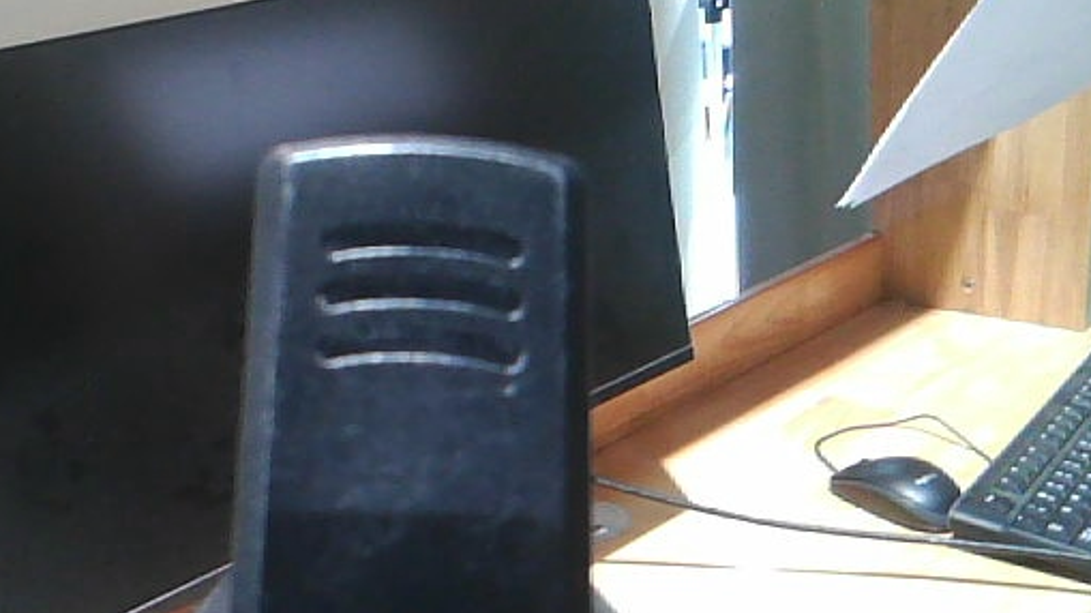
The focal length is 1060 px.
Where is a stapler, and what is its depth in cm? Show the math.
Location: (412, 446)
Edge pixels: (234, 537), (586, 537)
Size in pixels = 586 - 234 = 352 px
Real size ≈ 3.1 cm
Distance = focal length * real size / size in pixels = 1060 * 3.1 / 352 = 9.3 cm
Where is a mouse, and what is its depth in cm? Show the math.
Location: (894, 491)
Edge pixels: (831, 474), (954, 503)
Size in pixels = sqrt((954 - 831)^2 + (503 - 474)^2) = 126 px
Real size ≈ 9.1 cm
Distance = focal length * real size / size in pixels = 1060 * 9.1 / 126 = 76.6 cm
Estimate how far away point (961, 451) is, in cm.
87.2
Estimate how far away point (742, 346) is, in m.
1.081
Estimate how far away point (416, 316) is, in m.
0.101
